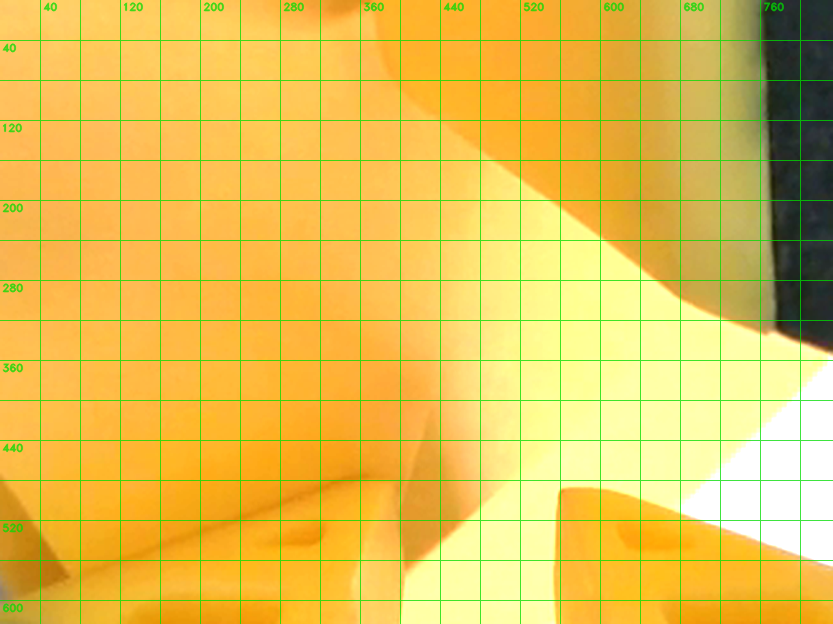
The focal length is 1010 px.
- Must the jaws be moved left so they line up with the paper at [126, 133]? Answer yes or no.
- Yes.
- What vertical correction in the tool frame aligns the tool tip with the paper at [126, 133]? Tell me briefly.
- Roughly 4.1 centimetres up.
